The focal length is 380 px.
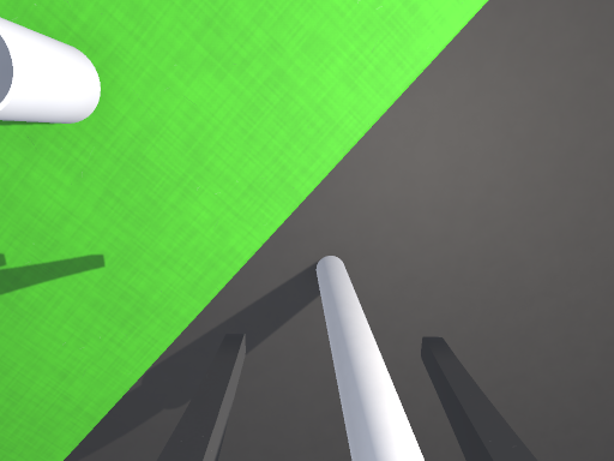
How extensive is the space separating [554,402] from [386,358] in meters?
0.646

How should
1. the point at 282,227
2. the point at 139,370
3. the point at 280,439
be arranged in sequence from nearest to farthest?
1. the point at 139,370
2. the point at 282,227
3. the point at 280,439

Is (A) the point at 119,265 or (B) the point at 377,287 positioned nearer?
(A) the point at 119,265

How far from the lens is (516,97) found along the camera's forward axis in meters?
1.092

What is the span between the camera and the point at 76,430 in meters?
0.410

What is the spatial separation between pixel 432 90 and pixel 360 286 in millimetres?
620

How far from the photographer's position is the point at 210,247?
0.367 metres

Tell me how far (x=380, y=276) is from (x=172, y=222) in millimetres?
937

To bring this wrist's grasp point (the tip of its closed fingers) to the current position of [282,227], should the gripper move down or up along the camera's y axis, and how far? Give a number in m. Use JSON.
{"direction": "up", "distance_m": 0.052}

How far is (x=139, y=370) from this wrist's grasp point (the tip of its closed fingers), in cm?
32.9

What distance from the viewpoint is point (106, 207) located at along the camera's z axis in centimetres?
35.3

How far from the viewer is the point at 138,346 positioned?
0.389 metres

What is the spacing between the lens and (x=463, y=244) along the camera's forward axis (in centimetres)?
119.4

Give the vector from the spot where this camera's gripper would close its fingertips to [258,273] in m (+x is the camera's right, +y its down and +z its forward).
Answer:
(-0.162, 0.091, 1.046)

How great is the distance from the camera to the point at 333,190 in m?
1.135

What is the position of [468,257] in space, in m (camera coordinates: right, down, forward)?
(0.513, 0.086, 1.206)

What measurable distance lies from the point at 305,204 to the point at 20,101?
0.917 m

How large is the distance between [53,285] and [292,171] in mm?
257

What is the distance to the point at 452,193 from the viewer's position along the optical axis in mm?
1153

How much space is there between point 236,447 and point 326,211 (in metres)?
0.901

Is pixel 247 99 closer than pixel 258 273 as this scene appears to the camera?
Yes

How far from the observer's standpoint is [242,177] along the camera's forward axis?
351 millimetres

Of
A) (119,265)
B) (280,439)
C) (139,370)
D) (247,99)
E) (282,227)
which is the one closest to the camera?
(247,99)

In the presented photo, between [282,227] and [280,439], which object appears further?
[280,439]

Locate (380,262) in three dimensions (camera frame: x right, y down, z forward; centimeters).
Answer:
(23.3, 10.0, 119.7)

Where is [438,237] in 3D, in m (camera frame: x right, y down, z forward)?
(0.410, 0.021, 1.185)

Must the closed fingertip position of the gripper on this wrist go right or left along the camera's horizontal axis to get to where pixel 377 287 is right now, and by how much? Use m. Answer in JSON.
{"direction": "right", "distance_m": 0.215}
